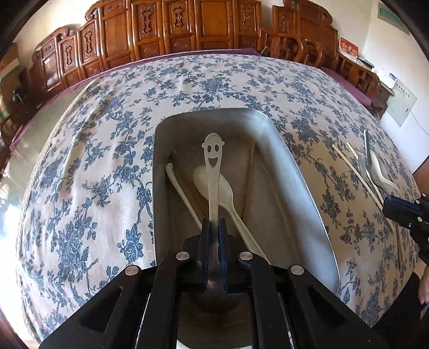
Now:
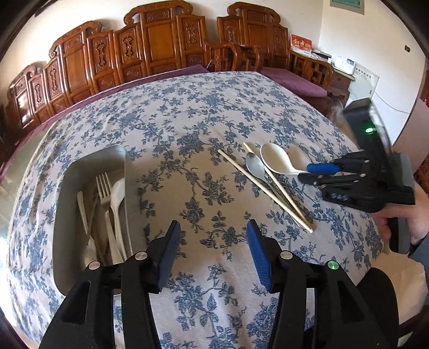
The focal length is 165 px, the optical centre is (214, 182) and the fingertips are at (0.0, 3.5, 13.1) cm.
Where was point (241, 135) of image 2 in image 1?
[341, 134]
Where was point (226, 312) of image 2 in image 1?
[355, 302]
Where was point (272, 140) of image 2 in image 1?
[362, 146]
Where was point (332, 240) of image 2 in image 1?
[401, 242]
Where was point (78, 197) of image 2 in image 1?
[168, 171]
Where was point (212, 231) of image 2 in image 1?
[347, 226]
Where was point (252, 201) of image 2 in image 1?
[364, 201]
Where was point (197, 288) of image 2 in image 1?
[339, 284]
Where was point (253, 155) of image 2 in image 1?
[359, 157]
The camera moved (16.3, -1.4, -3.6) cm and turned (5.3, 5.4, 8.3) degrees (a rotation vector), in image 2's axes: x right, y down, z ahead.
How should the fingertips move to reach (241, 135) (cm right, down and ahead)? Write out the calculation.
Same point in image 1: (341, 134)
Lens distortion: too large to triangulate
Depth: about 31.7 cm
Right of the camera: about 5.5 cm
Down from the camera: about -9.4 cm
From the fingertips = (right, down, depth) - fingertips = (5.5, -9.4, 31.7) - (0.0, 3.5, 13.1) = (5.5, -12.9, 18.6) cm
Between the fingers? no
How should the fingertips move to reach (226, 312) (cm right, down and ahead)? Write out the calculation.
Same point in image 1: (355, 302)
Lens distortion: too large to triangulate
Depth: about 13.9 cm
Right of the camera: about 1.4 cm
Down from the camera: about 14.1 cm
From the fingertips = (right, down, depth) - fingertips = (1.4, 14.1, 13.9) - (0.0, 3.5, 13.1) = (1.4, 10.6, 0.8) cm
Between the fingers? no
